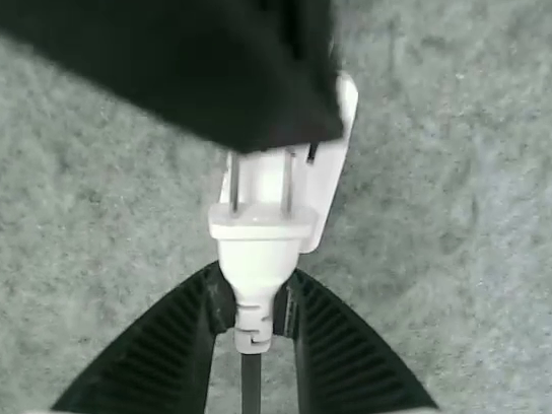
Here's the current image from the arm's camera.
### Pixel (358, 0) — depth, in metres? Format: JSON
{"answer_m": 0.117}

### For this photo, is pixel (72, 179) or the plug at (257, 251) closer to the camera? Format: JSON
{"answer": "plug at (257, 251)"}

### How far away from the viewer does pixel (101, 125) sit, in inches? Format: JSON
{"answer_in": 5.2}

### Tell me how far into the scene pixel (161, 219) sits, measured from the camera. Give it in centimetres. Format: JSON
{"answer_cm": 14.7}

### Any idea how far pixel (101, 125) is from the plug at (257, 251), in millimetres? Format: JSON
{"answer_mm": 61}

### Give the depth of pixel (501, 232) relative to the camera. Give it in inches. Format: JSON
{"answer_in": 5.9}

